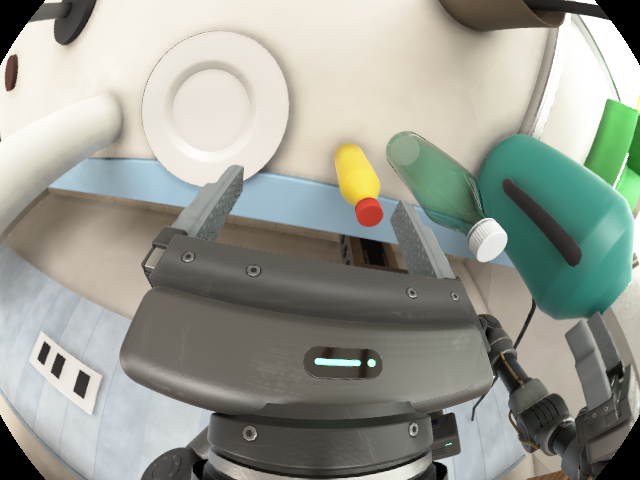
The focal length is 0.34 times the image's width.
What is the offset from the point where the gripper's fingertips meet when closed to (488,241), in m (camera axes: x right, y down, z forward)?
(0.121, 0.034, -0.022)

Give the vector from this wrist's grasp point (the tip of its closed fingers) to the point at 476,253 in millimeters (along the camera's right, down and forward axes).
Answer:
(116, 43, -13)

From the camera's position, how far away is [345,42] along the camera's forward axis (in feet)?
0.655

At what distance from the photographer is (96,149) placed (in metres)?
0.202

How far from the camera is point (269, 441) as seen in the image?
2.6 centimetres

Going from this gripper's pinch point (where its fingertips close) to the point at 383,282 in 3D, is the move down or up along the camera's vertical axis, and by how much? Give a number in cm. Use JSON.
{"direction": "down", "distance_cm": 4.6}

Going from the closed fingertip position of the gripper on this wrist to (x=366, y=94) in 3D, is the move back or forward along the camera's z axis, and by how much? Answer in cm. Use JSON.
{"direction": "forward", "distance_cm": 9.8}

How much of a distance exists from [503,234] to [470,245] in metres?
0.029

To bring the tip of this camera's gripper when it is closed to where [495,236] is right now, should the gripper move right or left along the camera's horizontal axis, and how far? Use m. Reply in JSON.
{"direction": "right", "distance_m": 0.126}

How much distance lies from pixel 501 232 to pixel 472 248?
27mm

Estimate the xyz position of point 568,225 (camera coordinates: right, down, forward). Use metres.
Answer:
(0.280, -0.016, 0.131)

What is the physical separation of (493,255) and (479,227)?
0.029 meters

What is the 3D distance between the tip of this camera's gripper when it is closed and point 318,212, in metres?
0.213

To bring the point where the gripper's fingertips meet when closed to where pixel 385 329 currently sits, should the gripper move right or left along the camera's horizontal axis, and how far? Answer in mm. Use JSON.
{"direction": "right", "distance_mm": 16}

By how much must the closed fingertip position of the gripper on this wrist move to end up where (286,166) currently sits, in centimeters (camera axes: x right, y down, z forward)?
(-5.2, -7.9, 16.9)

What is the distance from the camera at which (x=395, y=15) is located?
166 millimetres

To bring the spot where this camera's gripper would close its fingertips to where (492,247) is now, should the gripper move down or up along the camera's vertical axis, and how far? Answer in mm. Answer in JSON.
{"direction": "down", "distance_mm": 38}

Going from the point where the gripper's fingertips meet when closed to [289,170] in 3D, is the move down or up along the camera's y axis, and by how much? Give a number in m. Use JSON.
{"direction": "up", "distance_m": 0.074}

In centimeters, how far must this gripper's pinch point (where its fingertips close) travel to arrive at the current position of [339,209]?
21.2

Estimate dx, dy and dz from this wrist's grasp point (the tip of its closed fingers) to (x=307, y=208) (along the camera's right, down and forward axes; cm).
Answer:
(-2.2, -1.9, 20.7)
